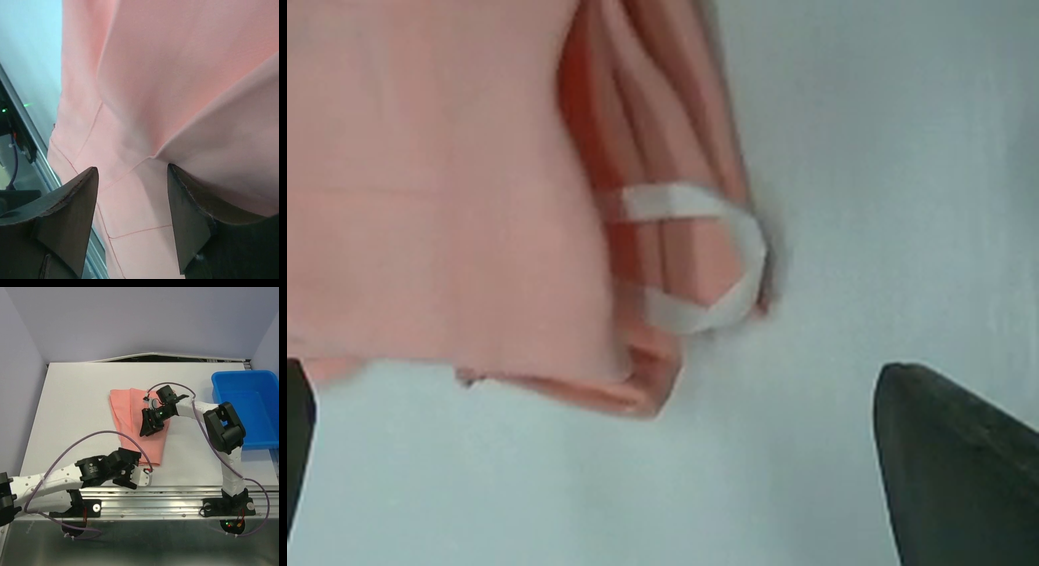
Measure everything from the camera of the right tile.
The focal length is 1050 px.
Query: Can you measure the skirt at (x=357, y=12) to the spot at (x=917, y=399) in mm? A rough figure will do.
Result: Measured in 3D, the distance from the skirt at (x=357, y=12) to the spot at (x=917, y=399) is 151 mm.
Query: Can you measure the spot at (x=688, y=271) to the spot at (x=563, y=433) in mm? A rough figure will do.
Result: Measured in 3D, the distance from the spot at (x=688, y=271) to the spot at (x=563, y=433) is 63 mm.
Query: Can you measure the spot at (x=1000, y=9) to the spot at (x=575, y=356) in mm? A rough figure will do.
Result: Measured in 3D, the distance from the spot at (x=1000, y=9) to the spot at (x=575, y=356) is 103 mm.
Query: Can you measure the spot at (x=582, y=383) to the spot at (x=989, y=228) in mm? A rough figure will do.
Result: Measured in 3D, the distance from the spot at (x=582, y=383) to the spot at (x=989, y=228) is 87 mm.
